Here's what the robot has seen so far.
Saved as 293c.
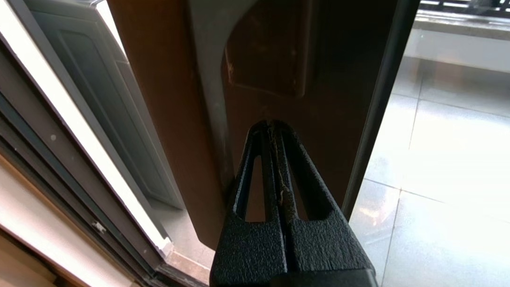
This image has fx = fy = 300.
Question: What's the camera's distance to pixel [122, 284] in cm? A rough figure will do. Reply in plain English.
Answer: Looking through the camera, pixel [122, 284] is about 93 cm away.

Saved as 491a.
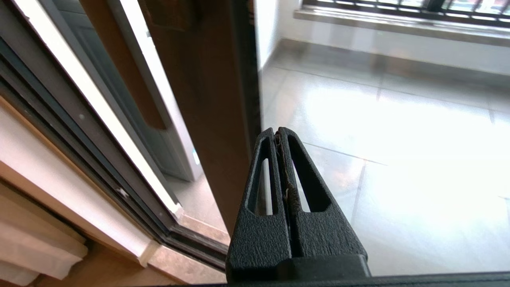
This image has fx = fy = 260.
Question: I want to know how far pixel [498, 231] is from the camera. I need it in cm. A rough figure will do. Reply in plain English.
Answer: The distance from the camera to pixel [498, 231] comes out to 96 cm.

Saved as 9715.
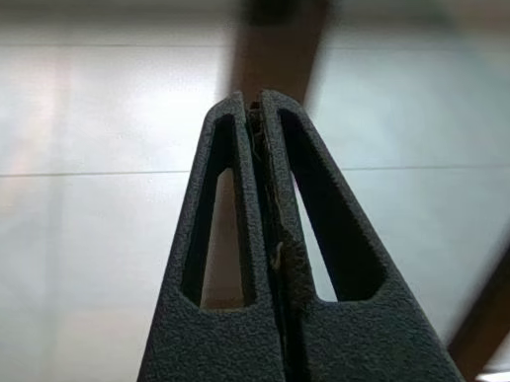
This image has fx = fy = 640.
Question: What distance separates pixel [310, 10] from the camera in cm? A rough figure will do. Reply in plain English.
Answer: Measured from the camera, pixel [310, 10] is 51 cm away.

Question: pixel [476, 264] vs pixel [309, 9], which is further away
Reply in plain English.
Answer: In this photo, of pixel [476, 264] and pixel [309, 9], the more distant one is pixel [476, 264].

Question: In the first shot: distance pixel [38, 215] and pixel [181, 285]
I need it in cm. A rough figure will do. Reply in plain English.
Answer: Going straight from pixel [38, 215] to pixel [181, 285] covers 57 cm.

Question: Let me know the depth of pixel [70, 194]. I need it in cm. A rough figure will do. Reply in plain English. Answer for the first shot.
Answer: From where the picture was taken, pixel [70, 194] is about 63 cm away.

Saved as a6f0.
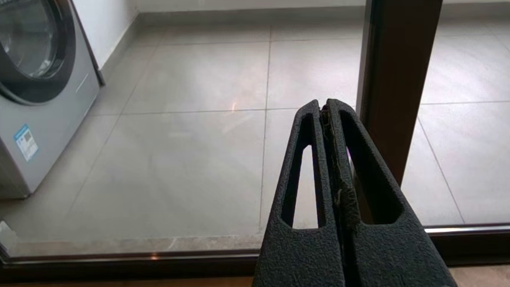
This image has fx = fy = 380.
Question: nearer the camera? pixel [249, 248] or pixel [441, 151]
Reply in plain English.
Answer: Between pixel [249, 248] and pixel [441, 151], the lens is nearest to pixel [249, 248].

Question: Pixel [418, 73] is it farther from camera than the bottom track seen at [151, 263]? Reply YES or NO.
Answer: NO

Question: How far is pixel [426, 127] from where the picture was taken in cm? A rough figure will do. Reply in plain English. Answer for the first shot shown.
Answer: The depth of pixel [426, 127] is 132 cm.

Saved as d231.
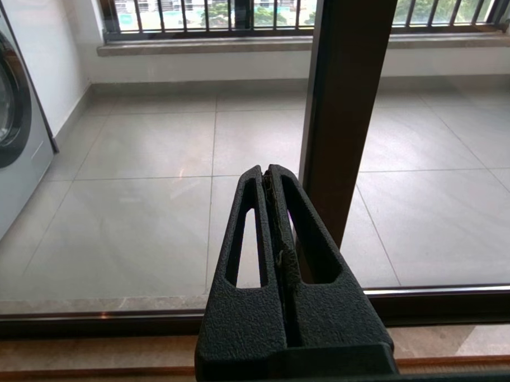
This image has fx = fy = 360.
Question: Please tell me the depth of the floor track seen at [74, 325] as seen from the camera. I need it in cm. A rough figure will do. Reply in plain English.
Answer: From the lens, the floor track seen at [74, 325] is about 95 cm away.

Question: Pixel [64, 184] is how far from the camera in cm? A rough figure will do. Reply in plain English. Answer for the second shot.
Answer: Along the camera's viewing axis, pixel [64, 184] is 63 cm out.

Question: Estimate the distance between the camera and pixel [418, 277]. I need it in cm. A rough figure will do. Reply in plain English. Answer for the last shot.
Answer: The z-distance from the camera to pixel [418, 277] is 117 cm.

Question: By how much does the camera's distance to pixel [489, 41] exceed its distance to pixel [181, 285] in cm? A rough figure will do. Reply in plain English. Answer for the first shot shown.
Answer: The depth gap between pixel [181, 285] and the farther pixel [489, 41] is 28 cm.

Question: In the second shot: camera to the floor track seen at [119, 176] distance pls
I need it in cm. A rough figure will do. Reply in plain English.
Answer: The estimated depth of the floor track seen at [119, 176] from the camera is 74 cm.

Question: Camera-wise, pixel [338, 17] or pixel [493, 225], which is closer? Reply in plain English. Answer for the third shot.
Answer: Of the two, pixel [338, 17] and pixel [493, 225], the one nearest the camera is pixel [338, 17].

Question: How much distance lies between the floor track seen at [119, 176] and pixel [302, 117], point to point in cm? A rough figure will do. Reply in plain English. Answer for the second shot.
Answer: Between the floor track seen at [119, 176] and pixel [302, 117], the distance is 97 cm.

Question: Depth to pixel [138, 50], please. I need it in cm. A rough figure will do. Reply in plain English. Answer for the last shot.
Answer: Pixel [138, 50] is at a depth of 184 cm.

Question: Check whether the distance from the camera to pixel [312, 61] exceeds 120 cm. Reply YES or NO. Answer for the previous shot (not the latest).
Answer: YES

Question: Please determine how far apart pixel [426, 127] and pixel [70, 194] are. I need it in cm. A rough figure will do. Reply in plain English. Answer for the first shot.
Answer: From pixel [426, 127] to pixel [70, 194] it is 134 cm.

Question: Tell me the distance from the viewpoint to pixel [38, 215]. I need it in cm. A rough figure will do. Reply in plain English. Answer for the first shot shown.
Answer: Pixel [38, 215] sits 60 cm from the camera.

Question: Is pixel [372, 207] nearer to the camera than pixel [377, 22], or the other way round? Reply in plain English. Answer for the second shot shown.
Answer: Between pixel [377, 22] and pixel [372, 207], the one more in the foreground is pixel [372, 207].

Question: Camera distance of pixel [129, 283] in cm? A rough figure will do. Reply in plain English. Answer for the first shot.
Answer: Pixel [129, 283] has a depth from the camera of 97 cm.

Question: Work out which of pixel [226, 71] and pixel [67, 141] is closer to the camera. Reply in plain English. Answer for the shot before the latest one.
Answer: Comparing pixel [226, 71] with pixel [67, 141], the nearer to the camera is pixel [67, 141].

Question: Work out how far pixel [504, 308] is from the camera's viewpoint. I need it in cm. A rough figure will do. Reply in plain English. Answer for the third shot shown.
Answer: The camera depth at pixel [504, 308] is 91 cm.

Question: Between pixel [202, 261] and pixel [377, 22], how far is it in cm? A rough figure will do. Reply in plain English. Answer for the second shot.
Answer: From pixel [377, 22] to pixel [202, 261] it is 150 cm.

